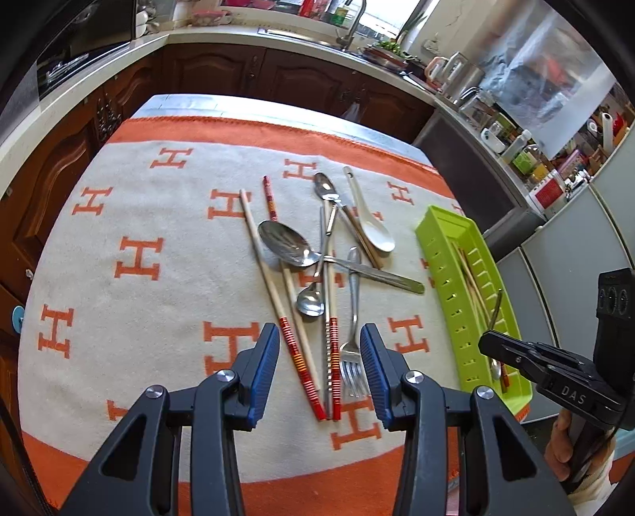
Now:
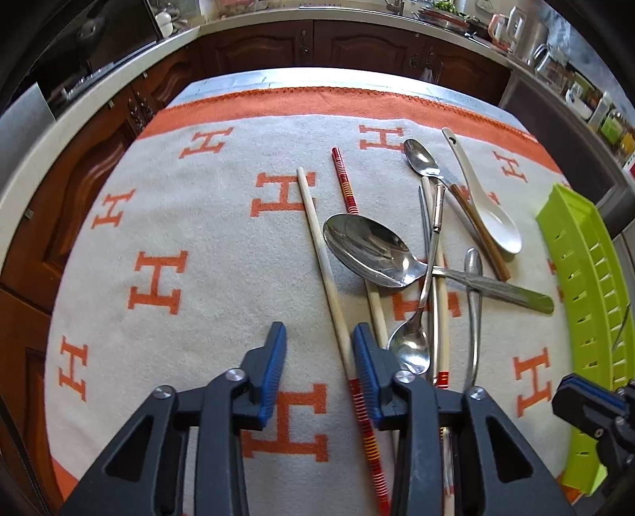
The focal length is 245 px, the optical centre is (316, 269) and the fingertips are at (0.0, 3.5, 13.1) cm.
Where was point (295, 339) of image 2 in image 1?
[238, 295]
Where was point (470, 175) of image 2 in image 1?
[360, 200]
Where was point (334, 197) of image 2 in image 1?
[263, 210]
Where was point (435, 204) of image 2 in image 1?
[330, 218]
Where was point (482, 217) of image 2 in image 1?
[364, 228]
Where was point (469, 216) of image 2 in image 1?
[354, 227]
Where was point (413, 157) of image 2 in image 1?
[320, 185]
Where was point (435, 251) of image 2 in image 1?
[326, 247]
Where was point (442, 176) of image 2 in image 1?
[339, 200]
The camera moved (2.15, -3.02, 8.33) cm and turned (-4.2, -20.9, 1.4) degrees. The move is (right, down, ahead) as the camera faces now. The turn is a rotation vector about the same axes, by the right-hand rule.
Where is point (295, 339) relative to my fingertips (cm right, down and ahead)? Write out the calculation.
Match in image 1: (238, 295)
Lens distortion: small
Without the rotation = (238, 295) rotated by (4.2, 20.9, -1.4) degrees = (330, 277)
Disparity in y = 277 - 339 = -62 px
Pixels from centre = 277 - 269 = 8 px
Depth = (focal length · move down - pixels from centre · move ahead) / disparity = (245 · (-3.02) - 8 · 8.33) / (-62) = (-739.9 - 66.64) / (-62) = -806.54 / (-62) = 13.0 cm
Right of the camera = (x - centre x) · depth / focal length = (295 - 316) · 13.0 / 245 = -1.1 cm
Down from the camera = (y - centre y) · depth / focal length = (339 - 269) · 13.0 / 245 = 3.7 cm
Offset = (right, down, depth) - fingertips = (-1.1, 3.7, 13.0) - (0.0, 3.5, 13.1) = (-1.1, 0.2, -0.1) cm
Between the fingers? yes
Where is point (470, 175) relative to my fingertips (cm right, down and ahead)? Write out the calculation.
Match in image 1: (360, 200)
Lens distortion: too large to triangulate
Depth ≈ 16.6 cm
Right of the camera ≈ 13.1 cm
Down from the camera ≈ -8.0 cm
Offset = (right, down, depth) - fingertips = (13.1, -8.0, 16.6) - (0.0, 3.5, 13.1) = (13.1, -11.5, 3.5) cm
Between the fingers? no
